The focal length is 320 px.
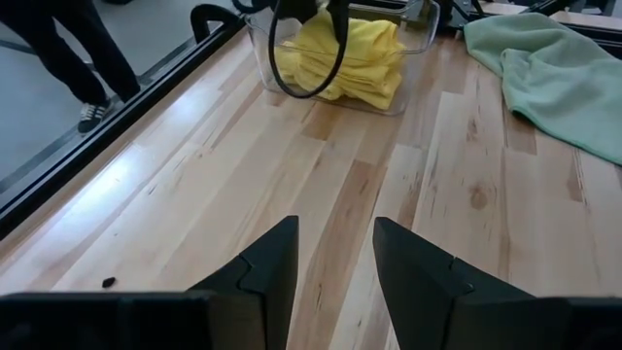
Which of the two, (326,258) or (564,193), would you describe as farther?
(564,193)

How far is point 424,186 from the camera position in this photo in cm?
37.8

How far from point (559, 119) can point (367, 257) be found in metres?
0.361

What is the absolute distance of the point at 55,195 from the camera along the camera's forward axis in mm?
374

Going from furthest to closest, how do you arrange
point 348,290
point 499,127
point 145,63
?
1. point 145,63
2. point 499,127
3. point 348,290

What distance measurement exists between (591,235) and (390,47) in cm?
32.8

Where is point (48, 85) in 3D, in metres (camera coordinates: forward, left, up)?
(2.102, 1.792, 0.627)

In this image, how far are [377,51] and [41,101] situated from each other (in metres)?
2.412

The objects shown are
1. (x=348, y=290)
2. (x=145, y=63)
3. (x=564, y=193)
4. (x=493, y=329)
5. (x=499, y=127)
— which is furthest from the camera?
(x=145, y=63)

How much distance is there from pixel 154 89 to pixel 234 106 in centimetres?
13.1

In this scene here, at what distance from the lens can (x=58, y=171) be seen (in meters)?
0.383

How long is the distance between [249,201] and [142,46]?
2712 mm

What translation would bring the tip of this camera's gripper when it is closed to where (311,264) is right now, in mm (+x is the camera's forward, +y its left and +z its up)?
(206, 12, -68)

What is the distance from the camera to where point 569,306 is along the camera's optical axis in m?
0.036

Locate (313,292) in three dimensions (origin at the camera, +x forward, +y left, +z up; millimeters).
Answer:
(298, 0, -108)

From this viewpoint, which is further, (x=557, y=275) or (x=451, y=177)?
(x=451, y=177)

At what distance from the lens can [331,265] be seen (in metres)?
0.315

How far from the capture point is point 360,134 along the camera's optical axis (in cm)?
43.9

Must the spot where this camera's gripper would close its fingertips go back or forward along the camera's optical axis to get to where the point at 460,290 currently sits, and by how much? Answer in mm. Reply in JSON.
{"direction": "back", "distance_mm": 50}

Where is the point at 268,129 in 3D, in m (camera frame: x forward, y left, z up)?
(0.447, 0.063, 0.068)

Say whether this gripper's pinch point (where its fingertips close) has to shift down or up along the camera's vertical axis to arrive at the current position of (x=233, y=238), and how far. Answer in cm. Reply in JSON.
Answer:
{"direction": "down", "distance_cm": 4.6}

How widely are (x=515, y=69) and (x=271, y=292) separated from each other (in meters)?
0.583

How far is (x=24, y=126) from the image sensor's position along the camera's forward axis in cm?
182.3

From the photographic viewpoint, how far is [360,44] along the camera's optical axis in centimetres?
42.9

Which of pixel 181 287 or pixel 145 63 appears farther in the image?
pixel 145 63

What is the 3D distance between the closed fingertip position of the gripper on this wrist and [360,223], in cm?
24.3

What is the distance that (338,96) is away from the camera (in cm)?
47.4
